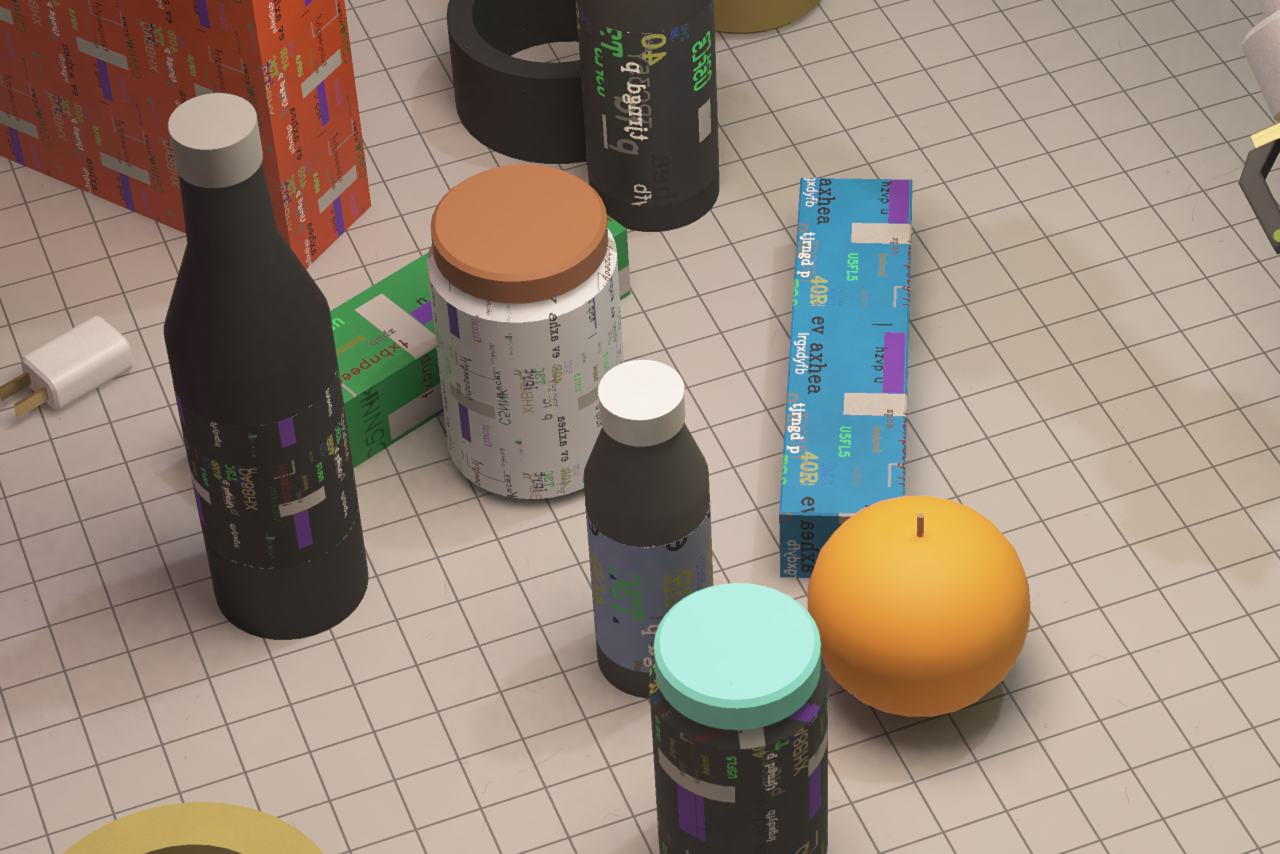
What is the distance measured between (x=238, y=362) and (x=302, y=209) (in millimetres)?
239

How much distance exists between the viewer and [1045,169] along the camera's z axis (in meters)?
1.429

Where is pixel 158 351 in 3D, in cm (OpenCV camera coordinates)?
(-20.1, -3.2, 137.0)

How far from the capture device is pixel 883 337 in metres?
1.304

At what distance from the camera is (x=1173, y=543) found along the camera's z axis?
49.93 inches

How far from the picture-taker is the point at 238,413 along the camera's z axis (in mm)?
1166

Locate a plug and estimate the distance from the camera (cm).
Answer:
[70, 366], 134.0 cm

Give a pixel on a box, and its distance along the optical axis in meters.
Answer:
[845, 360], 1.296 meters

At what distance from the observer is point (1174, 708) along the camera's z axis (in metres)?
1.209

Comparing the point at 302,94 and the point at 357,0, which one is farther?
the point at 357,0

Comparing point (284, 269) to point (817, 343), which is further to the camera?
point (817, 343)

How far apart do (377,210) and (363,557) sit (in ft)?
0.730

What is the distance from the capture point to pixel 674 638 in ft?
3.585

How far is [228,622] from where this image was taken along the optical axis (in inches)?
49.58

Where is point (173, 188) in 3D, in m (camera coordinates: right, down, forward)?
(-0.200, -0.102, 1.405)

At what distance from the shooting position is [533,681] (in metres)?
1.232

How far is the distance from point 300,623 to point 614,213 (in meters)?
0.262

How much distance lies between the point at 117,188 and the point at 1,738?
0.301m

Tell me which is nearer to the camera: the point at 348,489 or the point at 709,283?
the point at 348,489
